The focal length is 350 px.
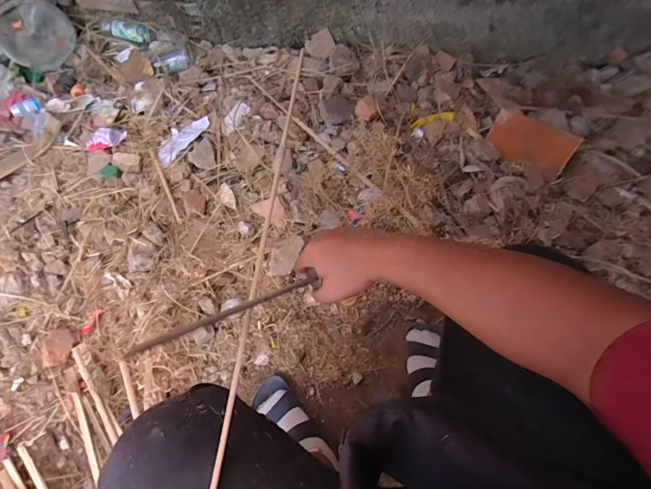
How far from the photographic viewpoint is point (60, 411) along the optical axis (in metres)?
0.742

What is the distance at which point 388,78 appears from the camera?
42.08 inches

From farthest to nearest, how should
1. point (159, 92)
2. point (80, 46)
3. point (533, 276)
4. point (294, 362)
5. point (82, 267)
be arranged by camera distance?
1. point (80, 46)
2. point (159, 92)
3. point (82, 267)
4. point (294, 362)
5. point (533, 276)

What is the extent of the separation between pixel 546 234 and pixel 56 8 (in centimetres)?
161.0

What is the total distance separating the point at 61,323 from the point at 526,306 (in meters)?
0.946

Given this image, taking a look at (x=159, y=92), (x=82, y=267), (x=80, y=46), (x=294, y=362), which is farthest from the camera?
(x=80, y=46)

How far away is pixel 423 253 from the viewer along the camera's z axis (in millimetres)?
359

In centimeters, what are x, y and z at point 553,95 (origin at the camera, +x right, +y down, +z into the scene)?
(70.1, -45.6, 108.0)

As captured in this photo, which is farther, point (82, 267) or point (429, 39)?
point (429, 39)

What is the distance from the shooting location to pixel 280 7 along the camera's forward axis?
1068mm

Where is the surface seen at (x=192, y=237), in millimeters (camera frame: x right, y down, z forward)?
(-328, -17, 866)

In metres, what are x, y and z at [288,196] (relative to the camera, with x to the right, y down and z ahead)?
(-0.094, -0.122, 0.901)

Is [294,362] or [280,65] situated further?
[280,65]

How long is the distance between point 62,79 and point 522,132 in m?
1.396

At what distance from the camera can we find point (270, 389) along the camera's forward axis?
74.7 centimetres

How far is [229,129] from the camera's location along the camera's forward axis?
99.8cm

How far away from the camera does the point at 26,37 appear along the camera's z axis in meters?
1.125

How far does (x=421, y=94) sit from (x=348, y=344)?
77.2cm

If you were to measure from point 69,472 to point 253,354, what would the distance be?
16.90 inches

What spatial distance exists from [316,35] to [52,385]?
1.185m

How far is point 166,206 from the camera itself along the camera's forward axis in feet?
3.000

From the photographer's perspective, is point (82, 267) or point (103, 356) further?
point (82, 267)

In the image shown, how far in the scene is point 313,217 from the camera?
860mm
